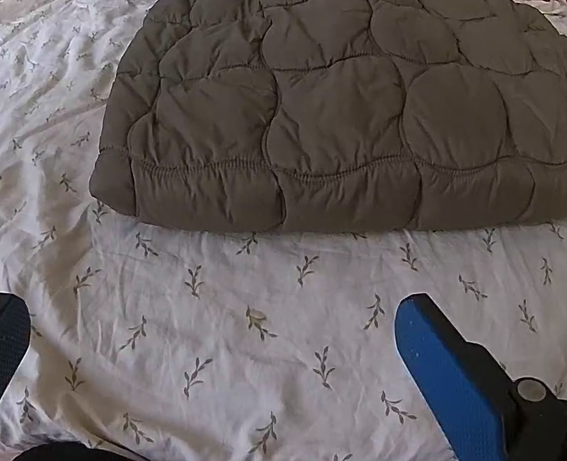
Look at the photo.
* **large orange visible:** no
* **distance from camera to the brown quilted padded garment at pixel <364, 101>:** 292 millimeters
